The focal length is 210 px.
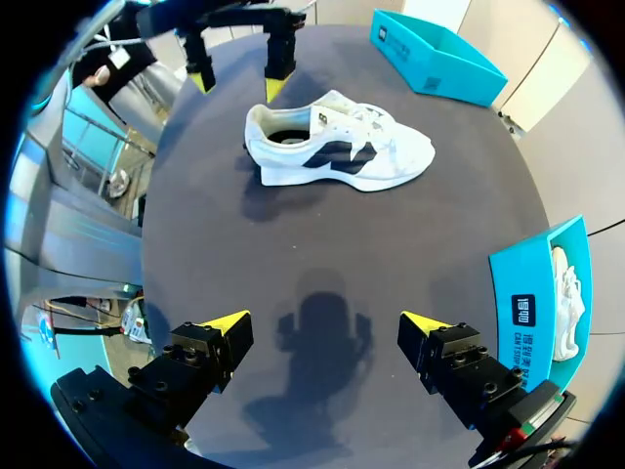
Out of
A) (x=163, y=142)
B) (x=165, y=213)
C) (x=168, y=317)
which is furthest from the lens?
(x=163, y=142)

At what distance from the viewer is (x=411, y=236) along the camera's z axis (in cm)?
29.6

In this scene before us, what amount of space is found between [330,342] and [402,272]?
0.14 metres

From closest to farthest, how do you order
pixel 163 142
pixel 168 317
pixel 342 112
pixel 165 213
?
pixel 342 112 → pixel 168 317 → pixel 165 213 → pixel 163 142

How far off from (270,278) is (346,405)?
22.9 centimetres

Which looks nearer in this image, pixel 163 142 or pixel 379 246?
pixel 379 246

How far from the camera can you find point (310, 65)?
39.3 centimetres

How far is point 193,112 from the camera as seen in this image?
358 millimetres

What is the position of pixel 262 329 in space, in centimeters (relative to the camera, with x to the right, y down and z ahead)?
(-9.1, 12.7, 26.4)

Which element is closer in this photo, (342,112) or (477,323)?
(342,112)

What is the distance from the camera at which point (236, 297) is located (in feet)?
0.90

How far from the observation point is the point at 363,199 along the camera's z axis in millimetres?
308

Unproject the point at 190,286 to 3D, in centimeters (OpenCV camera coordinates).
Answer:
(-21.7, 7.4, 27.4)

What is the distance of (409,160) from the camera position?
273 millimetres

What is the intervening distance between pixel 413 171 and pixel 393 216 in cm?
7.8

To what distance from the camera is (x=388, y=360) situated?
0.839 feet

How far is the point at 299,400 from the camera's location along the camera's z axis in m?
0.24

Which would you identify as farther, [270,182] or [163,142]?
[163,142]

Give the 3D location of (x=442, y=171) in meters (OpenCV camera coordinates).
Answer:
(0.218, -0.129, 0.324)

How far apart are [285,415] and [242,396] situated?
0.07 metres

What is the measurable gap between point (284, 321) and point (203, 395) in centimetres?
22.4

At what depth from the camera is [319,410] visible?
9.27 inches

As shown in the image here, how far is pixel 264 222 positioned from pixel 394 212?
7.81 inches
